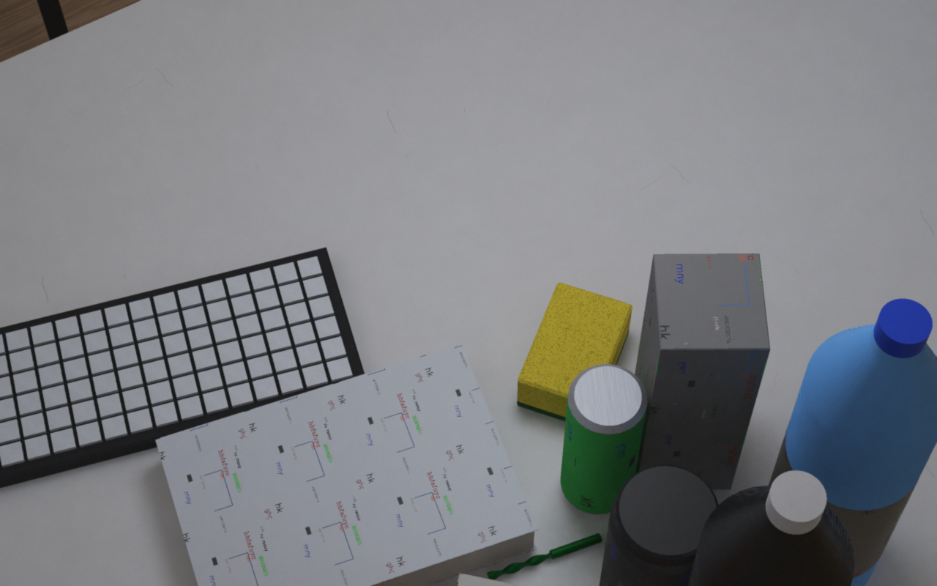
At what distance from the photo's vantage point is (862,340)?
99.6 cm

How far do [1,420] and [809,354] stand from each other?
0.609 metres

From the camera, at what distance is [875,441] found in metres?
1.006

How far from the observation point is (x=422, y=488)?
121.8 centimetres

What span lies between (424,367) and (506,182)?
8.09 inches

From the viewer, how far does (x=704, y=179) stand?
1403mm

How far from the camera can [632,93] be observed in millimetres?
1450

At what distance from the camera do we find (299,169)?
141.0 cm

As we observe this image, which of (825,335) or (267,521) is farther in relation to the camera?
(825,335)

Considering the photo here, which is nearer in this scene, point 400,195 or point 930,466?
point 930,466

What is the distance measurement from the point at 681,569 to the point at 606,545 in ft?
0.211

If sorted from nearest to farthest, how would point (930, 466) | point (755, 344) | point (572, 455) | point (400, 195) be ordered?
point (755, 344) → point (572, 455) → point (930, 466) → point (400, 195)

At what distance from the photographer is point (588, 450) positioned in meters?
1.160

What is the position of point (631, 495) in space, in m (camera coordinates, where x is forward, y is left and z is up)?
(1.090, -0.103, -0.128)

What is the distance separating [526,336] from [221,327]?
234mm

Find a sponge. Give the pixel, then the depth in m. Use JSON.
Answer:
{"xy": [570, 346], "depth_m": 1.273}

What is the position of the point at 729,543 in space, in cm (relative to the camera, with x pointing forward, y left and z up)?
(95.3, -14.5, -13.9)

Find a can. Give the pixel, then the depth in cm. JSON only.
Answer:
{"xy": [601, 436], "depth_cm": 113.7}

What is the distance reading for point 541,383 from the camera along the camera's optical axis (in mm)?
1257
